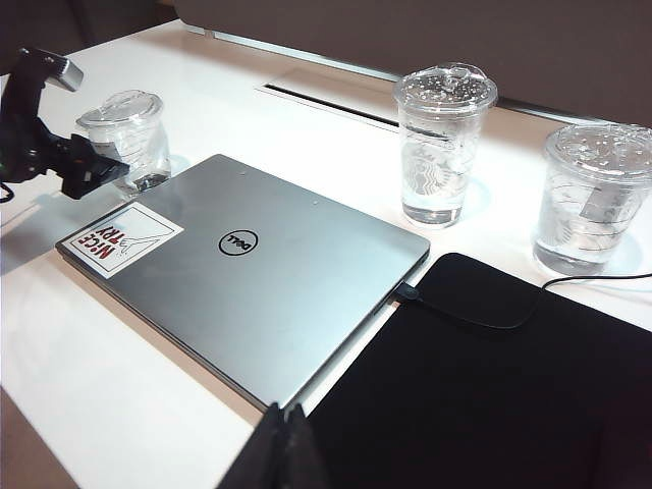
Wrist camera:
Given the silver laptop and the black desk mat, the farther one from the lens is the silver laptop.
